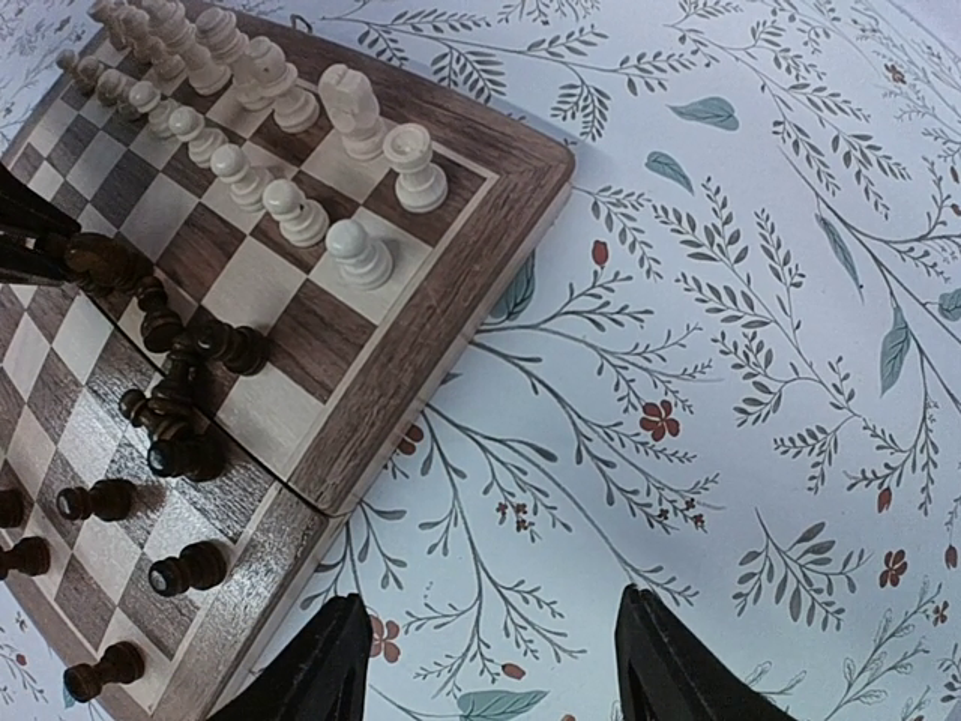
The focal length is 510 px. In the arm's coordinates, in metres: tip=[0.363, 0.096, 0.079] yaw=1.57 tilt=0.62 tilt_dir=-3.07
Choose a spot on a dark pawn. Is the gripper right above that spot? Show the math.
Dark pawn: at (198, 570)
Where the gripper would land: (499, 550)
Gap right in the picture ~ -0.092 m
Gap up in the picture ~ -0.005 m
Picture right, in the arm's axes = (cos(yaw), sin(yaw)) = (cos(1.57), sin(1.57)) = (0.001, 1.000)
Picture up, in the arm's axes = (-sin(yaw), cos(yaw)) = (-1.000, 0.001)
Move = gap right * picture right + gap up * picture up = -0.092 * (0.001, 1.000) + (-0.005) * (-1.000, 0.001) = (0.005, -0.092) m
Goal = tip + move = (0.363, 0.096) + (0.005, -0.092) = (0.368, 0.004) m
Distance to move = sqrt(0.005**2 + (-0.092)**2) = 0.092 m
Lined up (within 0.02 m)? 0.092 >= 0.02, so no
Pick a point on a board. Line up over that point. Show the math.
Board: at (311, 427)
Where the gripper would land: (499, 550)
Gap right in the picture ~ -0.055 m
Gap up in the picture ~ 0.041 m
Picture right, in the arm's axes = (cos(yaw), sin(yaw)) = (cos(1.57), sin(1.57)) = (0.001, 1.000)
Picture up, in the arm's axes = (-sin(yaw), cos(yaw)) = (-1.000, 0.001)
Move = gap right * picture right + gap up * picture up = -0.055 * (0.001, 1.000) + 0.041 * (-1.000, 0.001) = (-0.041, -0.055) m
Goal = tip + move = (0.363, 0.096) + (-0.041, -0.055) = (0.322, 0.041) m
Distance to move = sqrt((-0.041)**2 + (-0.055)**2) = 0.069 m
Already lined up (within 0.02 m)? 0.069 >= 0.02, so no
